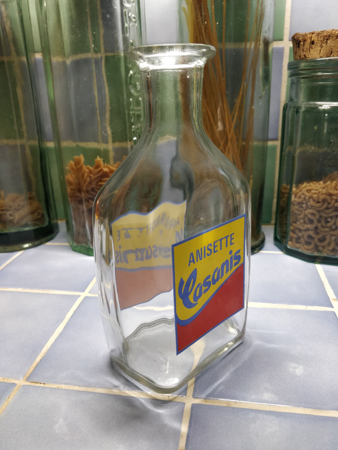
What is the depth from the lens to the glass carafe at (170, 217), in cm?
21.0
